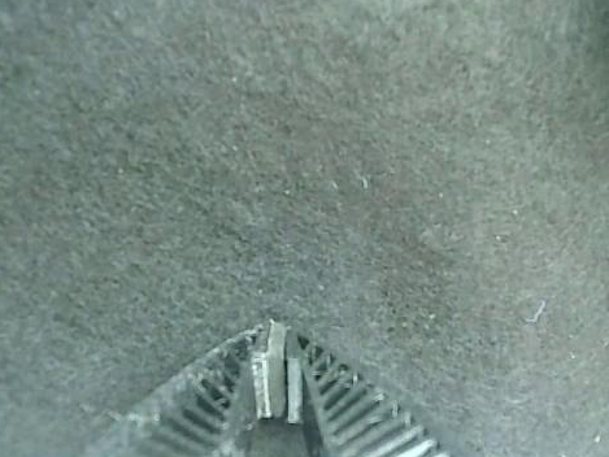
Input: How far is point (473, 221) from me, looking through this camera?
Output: 5.0 inches.
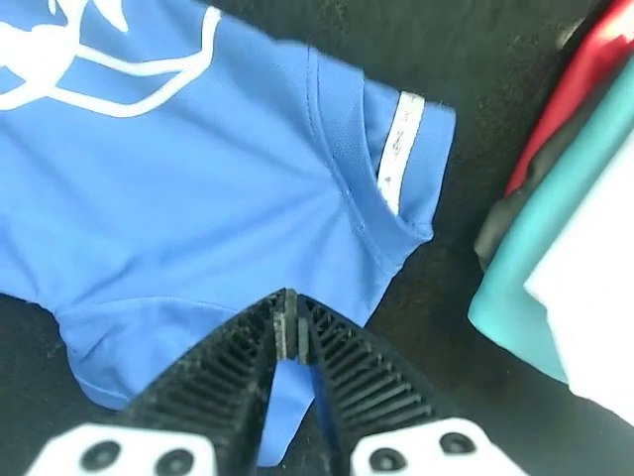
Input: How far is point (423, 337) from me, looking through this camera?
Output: 9.7 inches.
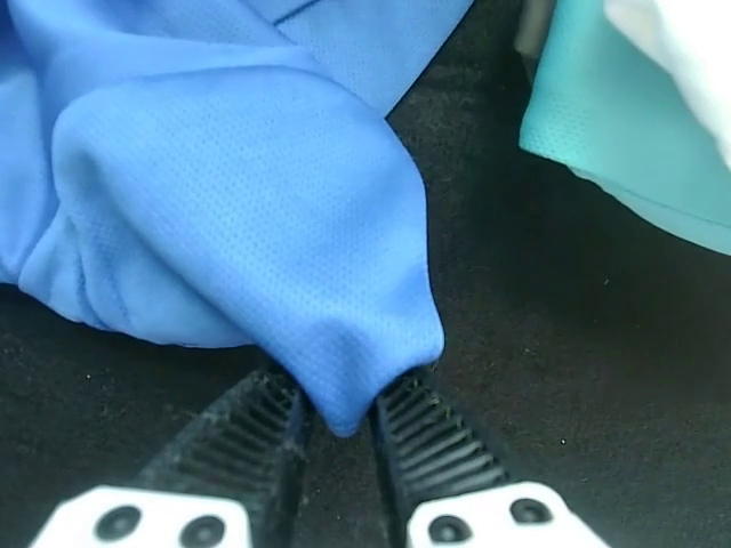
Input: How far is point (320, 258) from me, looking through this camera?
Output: 4.5 inches.
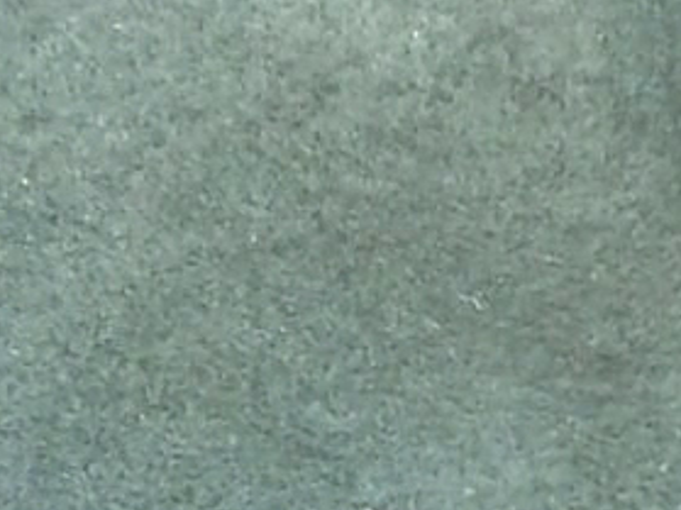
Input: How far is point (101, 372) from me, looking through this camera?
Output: 6.0 inches.
